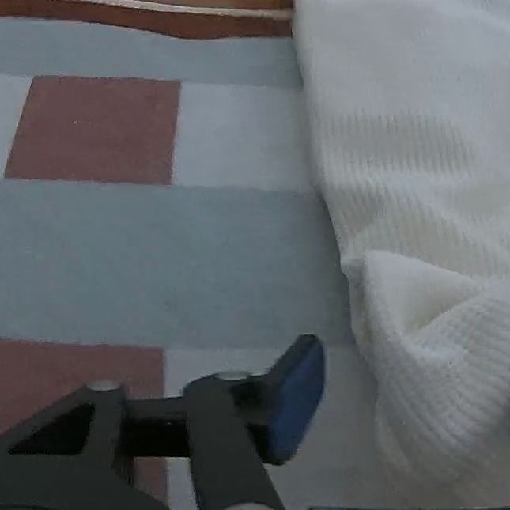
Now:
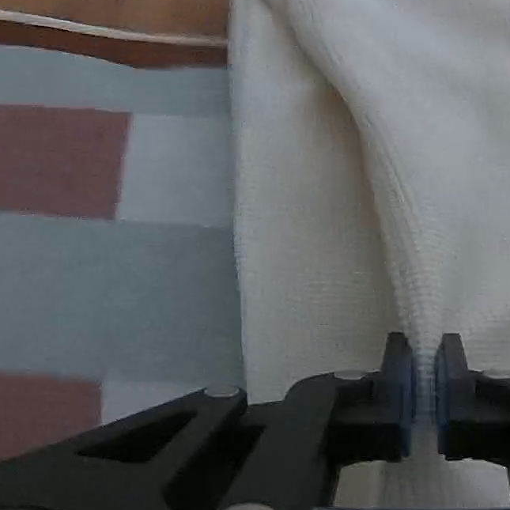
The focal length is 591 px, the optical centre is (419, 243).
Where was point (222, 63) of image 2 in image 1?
[272, 36]
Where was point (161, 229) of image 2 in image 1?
[219, 193]
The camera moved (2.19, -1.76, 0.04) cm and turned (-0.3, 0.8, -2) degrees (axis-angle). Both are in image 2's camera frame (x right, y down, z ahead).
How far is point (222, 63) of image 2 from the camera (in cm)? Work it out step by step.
Match in image 1: (272, 36)
Lens distortion: too large to triangulate
Estimated depth ≈ 26.5 cm
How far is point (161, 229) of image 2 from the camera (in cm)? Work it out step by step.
Match in image 1: (219, 193)
Lens distortion: too large to triangulate
Estimated depth ≈ 21.6 cm
